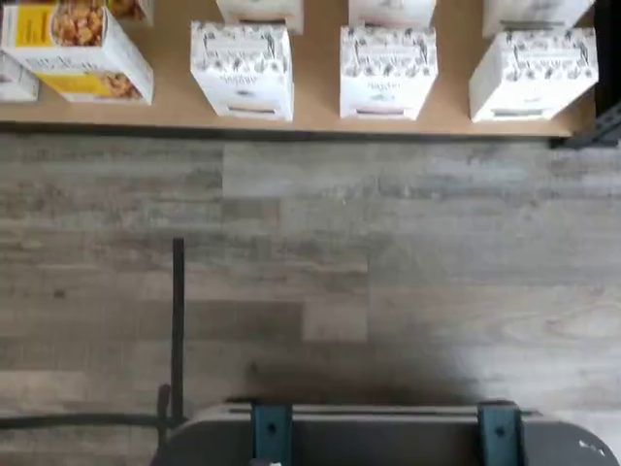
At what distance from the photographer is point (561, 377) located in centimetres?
93.9

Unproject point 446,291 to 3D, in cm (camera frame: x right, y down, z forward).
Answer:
(21.0, 7.8, 95.7)

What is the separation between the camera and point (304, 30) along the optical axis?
36.90 inches

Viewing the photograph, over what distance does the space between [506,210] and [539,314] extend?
17.6cm

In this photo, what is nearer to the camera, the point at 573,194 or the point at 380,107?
the point at 380,107

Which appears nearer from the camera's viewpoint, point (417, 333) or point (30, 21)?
point (30, 21)

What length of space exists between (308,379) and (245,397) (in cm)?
10.6

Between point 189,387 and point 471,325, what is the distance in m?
0.467

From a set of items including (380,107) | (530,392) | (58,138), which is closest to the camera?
(380,107)

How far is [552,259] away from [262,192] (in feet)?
1.610

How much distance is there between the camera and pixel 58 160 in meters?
1.001

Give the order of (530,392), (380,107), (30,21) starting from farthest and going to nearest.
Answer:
(530,392) → (380,107) → (30,21)

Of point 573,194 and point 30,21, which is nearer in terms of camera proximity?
point 30,21

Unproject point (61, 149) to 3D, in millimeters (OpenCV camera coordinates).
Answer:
(-438, -159, 1003)

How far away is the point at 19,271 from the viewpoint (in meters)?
0.982

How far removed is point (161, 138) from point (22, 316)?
1.227 feet

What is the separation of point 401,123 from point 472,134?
113 millimetres

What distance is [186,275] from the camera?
97.4cm

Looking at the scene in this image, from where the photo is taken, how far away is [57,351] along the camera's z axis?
0.965 m

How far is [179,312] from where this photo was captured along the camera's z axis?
967 millimetres

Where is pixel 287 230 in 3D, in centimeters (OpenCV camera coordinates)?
(-5.2, -2.2, 97.7)

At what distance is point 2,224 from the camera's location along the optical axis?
991mm

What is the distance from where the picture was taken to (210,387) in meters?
0.948
